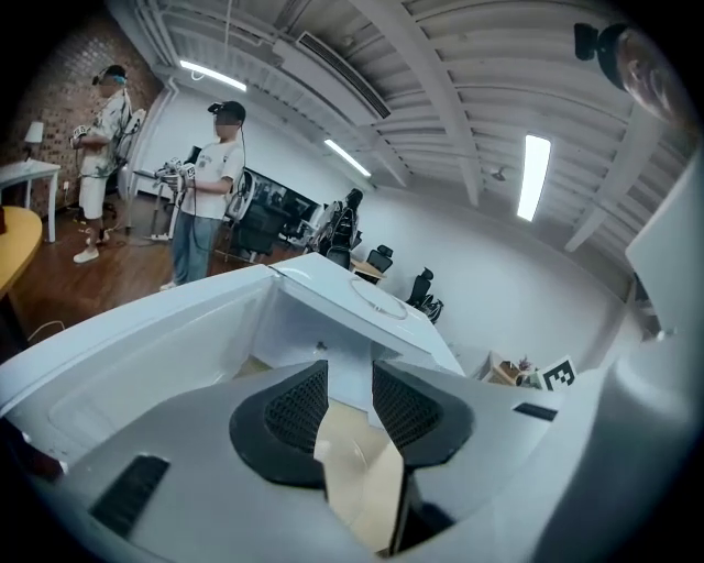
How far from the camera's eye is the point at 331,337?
52.0 centimetres

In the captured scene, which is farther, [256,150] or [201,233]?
[256,150]

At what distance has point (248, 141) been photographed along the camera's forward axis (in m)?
2.432

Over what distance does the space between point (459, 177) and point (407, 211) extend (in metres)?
1.283

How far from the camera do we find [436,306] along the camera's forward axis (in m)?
2.361

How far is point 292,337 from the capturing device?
0.442 meters

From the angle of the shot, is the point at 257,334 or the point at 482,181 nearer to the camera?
the point at 257,334

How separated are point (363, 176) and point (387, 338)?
482.0cm

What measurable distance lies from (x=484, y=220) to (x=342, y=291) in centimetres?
322.5

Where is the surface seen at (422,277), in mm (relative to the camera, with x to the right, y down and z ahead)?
(1178, -78, 2671)

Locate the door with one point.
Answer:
(133, 331)

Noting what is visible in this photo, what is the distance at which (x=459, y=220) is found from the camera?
264.5 centimetres

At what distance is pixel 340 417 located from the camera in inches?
13.19

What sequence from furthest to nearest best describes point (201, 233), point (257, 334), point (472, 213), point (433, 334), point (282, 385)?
point (472, 213)
point (201, 233)
point (433, 334)
point (257, 334)
point (282, 385)

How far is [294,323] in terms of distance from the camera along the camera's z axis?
493 millimetres

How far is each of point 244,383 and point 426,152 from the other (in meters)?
3.498

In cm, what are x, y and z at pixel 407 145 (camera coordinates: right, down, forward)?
(98.7, -247.6, 242.3)

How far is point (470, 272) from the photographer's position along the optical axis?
243.2 centimetres
